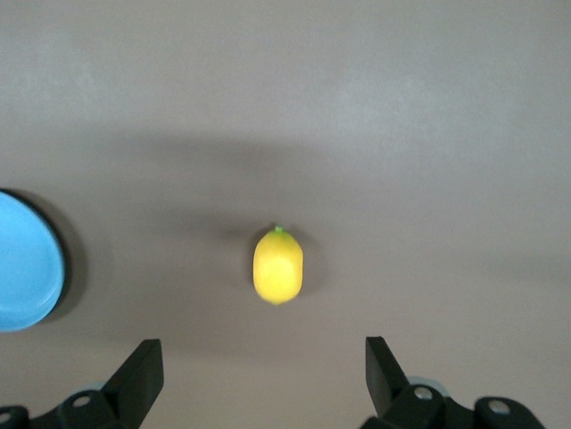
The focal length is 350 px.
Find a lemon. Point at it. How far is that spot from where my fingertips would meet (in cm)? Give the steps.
Where the fingertips would meet: pixel (264, 341), depth ≈ 16.4 cm
Lemon: pixel (278, 255), depth ≈ 38.9 cm
Forward = object depth - fingertip depth = 38.9 - 16.4 = 22.5 cm
Right of the fingertips ≈ 0.1 cm
Down from the fingertips ≈ -1.6 cm
Straight-line distance = √(forward² + right² + down²) = √(22.5² + 0.1² + (-1.6)²) = 22.6 cm
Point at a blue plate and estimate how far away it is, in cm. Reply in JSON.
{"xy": [32, 264], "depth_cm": 46.3}
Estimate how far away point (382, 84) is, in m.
0.386
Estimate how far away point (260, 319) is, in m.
0.470
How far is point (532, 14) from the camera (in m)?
0.359
